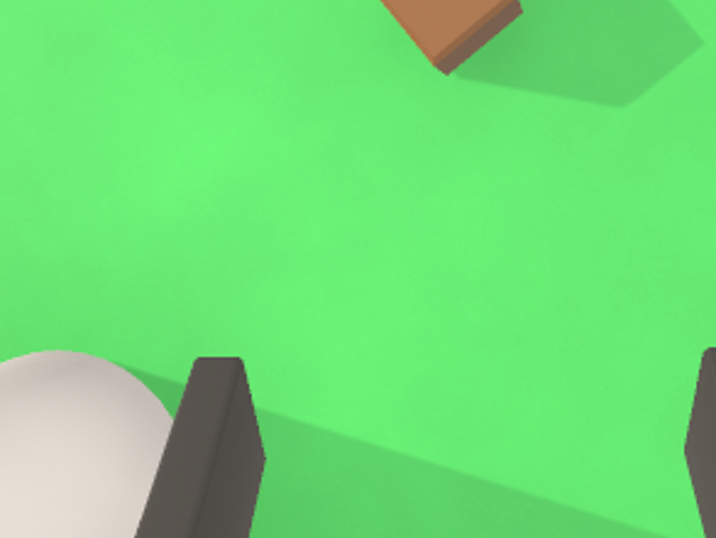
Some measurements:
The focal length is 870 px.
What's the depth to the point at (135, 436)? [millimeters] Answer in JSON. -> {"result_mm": 218}
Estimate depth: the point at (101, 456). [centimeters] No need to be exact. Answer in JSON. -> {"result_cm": 20}
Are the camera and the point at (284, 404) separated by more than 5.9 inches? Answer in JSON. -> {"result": true}
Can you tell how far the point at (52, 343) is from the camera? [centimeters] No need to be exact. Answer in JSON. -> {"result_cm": 24}
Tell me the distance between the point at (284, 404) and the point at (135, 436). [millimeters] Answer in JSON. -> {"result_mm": 35}
